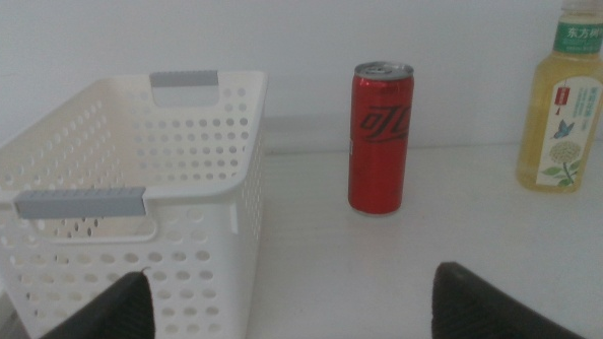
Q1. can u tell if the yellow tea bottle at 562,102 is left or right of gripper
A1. Right.

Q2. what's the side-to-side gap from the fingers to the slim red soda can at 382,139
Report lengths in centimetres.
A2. 9.4 cm right.

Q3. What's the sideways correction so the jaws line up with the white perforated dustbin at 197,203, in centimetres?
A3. 4.7 cm left.

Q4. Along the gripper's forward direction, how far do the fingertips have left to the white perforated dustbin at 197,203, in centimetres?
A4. 12.8 cm.

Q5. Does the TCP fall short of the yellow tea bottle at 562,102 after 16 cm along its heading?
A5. Yes.

